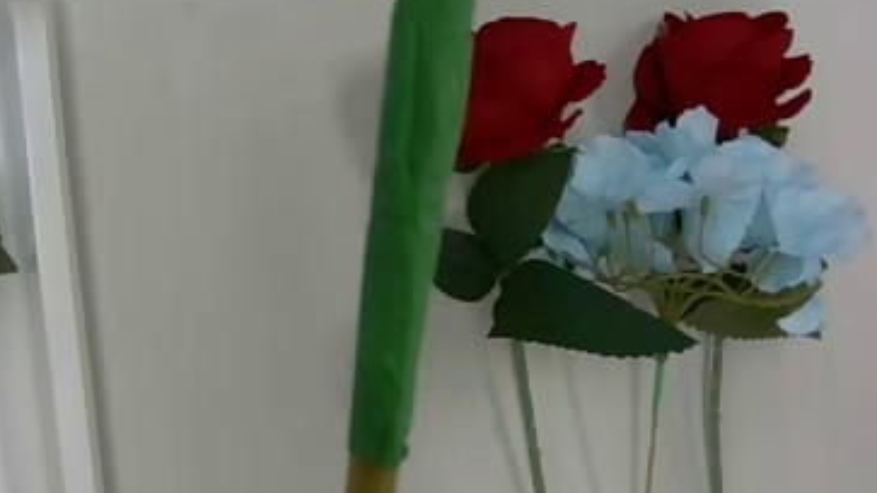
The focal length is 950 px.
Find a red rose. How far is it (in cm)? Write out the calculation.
Location: (735, 66)
Edges: (634, 76), (808, 76)
Span in the image = 808 - 634 = 174 px
Actual span: about 8.7 cm
Depth = focal length * actual span / span in the image = 950 * 8.7 / 174 = 47.5 cm
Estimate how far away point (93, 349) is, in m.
0.416
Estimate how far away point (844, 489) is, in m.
0.606
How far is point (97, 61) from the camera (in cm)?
40.3
